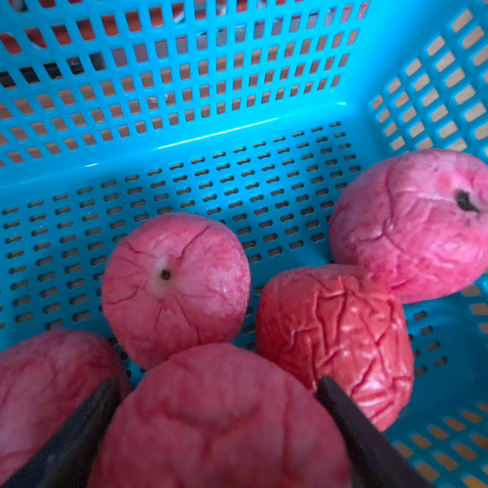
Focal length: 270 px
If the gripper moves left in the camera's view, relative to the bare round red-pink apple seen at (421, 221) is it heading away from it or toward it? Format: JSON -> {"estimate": "away from it"}
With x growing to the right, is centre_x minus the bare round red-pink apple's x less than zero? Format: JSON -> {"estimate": "yes"}
